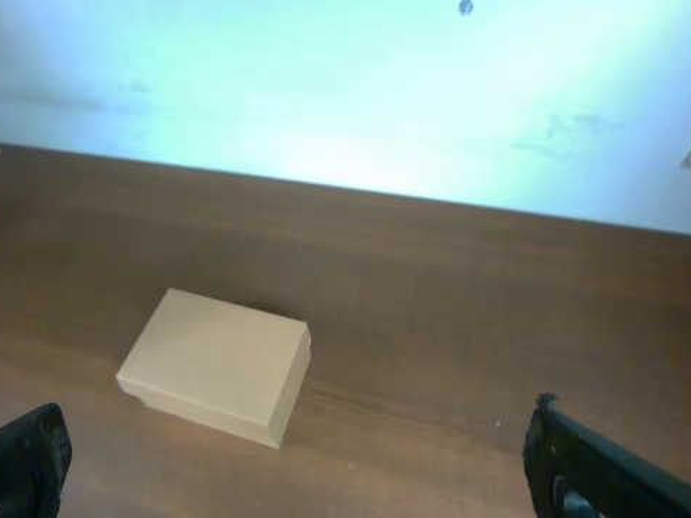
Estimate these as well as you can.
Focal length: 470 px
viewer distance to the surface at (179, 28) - 69.1 cm.
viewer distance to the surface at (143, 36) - 71.2 cm.
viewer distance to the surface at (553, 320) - 70.7 cm.
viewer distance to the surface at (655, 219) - 80.7 cm.
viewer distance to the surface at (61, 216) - 83.5 cm.
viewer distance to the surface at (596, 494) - 7.8 cm.
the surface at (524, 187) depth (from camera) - 80.7 cm.
